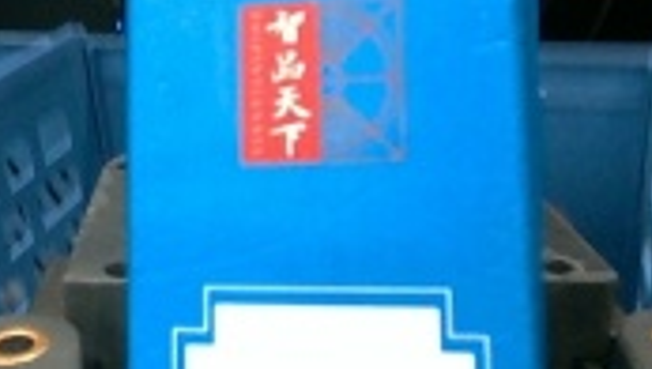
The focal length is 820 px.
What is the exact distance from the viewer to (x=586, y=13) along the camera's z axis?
1.899m

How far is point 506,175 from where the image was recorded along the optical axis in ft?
0.227

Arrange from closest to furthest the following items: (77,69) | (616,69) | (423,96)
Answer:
(423,96) → (616,69) → (77,69)

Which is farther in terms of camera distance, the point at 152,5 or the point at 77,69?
the point at 77,69

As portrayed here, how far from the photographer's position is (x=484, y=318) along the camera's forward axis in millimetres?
70

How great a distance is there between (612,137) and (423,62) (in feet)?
0.540

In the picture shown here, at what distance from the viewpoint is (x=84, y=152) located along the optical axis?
256 mm

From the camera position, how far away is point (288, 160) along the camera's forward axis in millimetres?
71

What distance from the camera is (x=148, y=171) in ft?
0.238

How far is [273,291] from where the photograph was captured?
0.071 m

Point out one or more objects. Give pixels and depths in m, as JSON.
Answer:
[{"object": "box", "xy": [337, 261], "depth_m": 0.071}]

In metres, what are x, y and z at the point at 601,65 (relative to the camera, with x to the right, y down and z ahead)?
(0.068, -0.030, 0.214)

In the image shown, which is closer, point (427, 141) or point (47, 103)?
point (427, 141)

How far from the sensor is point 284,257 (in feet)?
0.233

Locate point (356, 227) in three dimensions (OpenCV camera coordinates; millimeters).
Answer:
(2, 4, 70)

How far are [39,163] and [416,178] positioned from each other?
0.616 feet

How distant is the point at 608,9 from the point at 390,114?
195.7 centimetres
